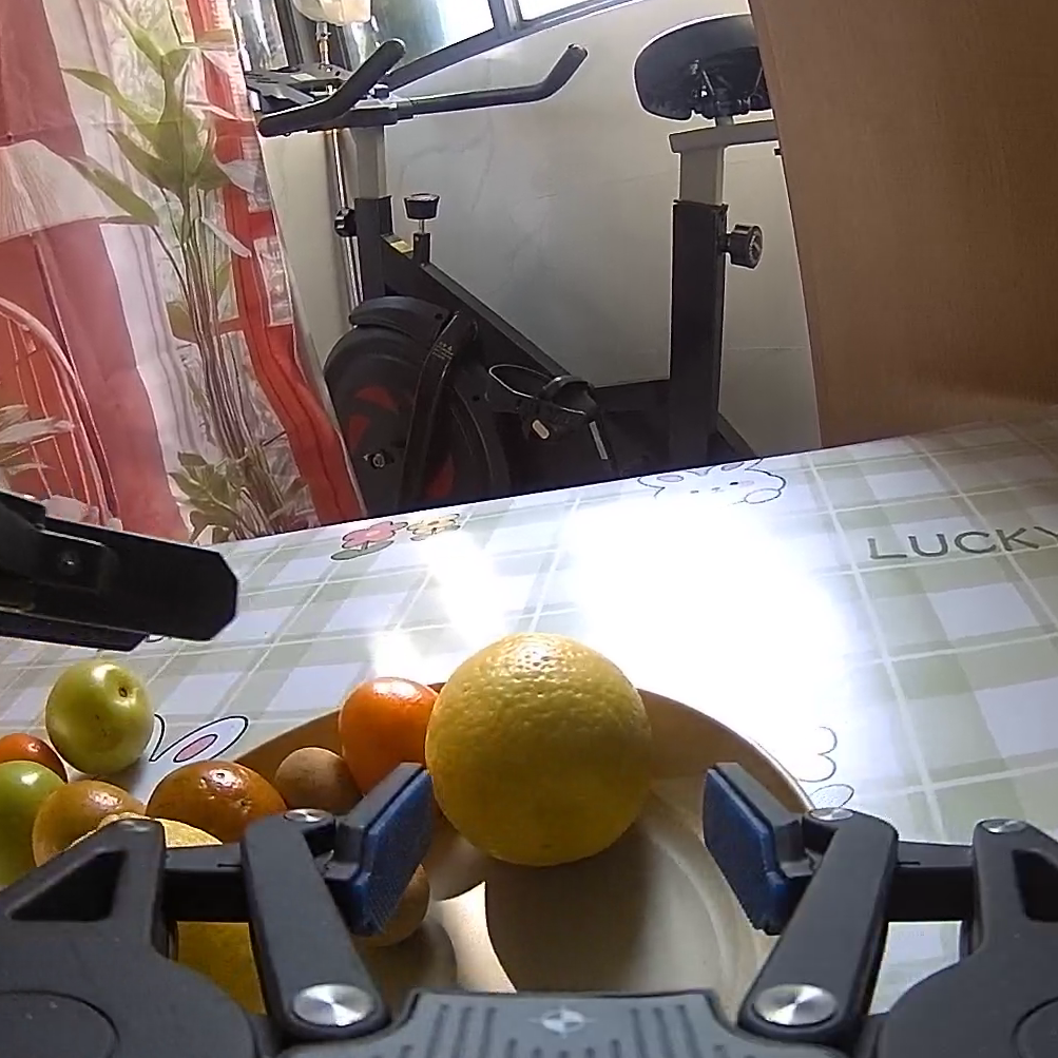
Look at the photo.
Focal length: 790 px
Question: A helper must lay a rope straight from the camera to one object. Which requires the shortest rope, the orange located at (20, 744) or the lemon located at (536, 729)?
Answer: the lemon

Question: Someone says the orange located at (20, 744) is farther from the camera than the lemon. Are they right?
Answer: yes

Question: If this shot were printed on clear film and looked at from the back, would the lemon appear on the left or right of the orange located at (20, 744)?
Answer: left

Question: From the camera's view, which of the two is not the rightmost: the lemon or the orange located at (20, 744)?
Answer: the orange

